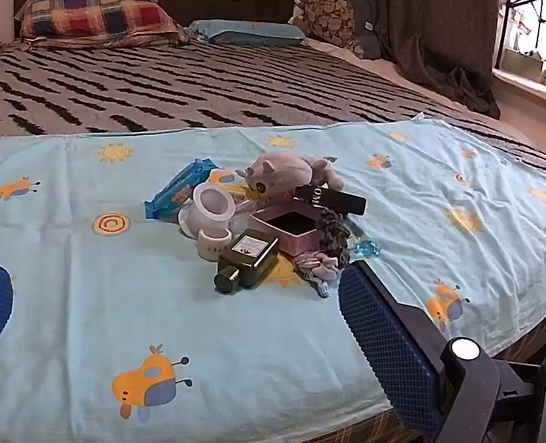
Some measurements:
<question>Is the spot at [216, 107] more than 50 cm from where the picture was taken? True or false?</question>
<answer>true</answer>
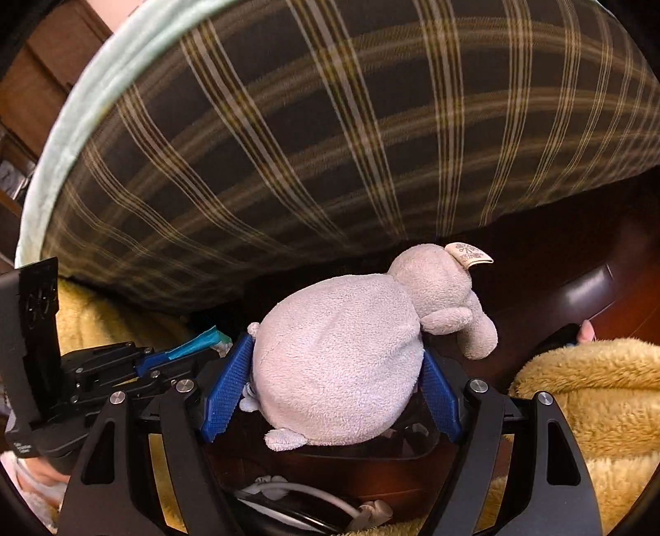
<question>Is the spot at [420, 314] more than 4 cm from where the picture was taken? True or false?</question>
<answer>true</answer>
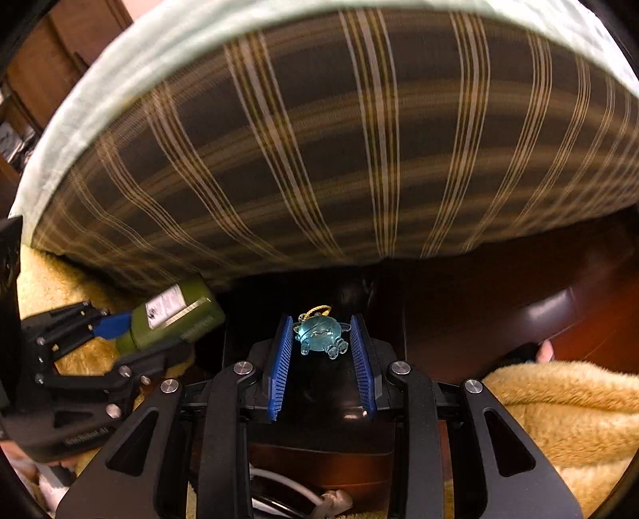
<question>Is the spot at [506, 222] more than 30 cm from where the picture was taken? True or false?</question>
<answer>false</answer>
